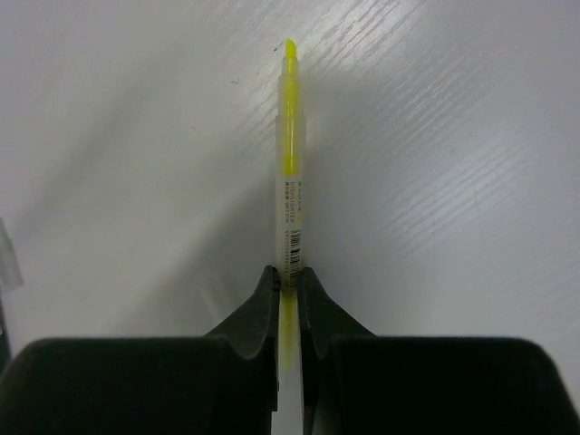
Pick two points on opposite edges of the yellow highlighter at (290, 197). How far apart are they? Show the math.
Physical size ≈ 13.4 cm
Opposite edges: (289, 369), (291, 40)
Size in pixels = √((291 − 289)² + (369 − 40)²) = 329 px
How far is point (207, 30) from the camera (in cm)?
12.0
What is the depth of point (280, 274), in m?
0.136
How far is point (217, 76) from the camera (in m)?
0.124
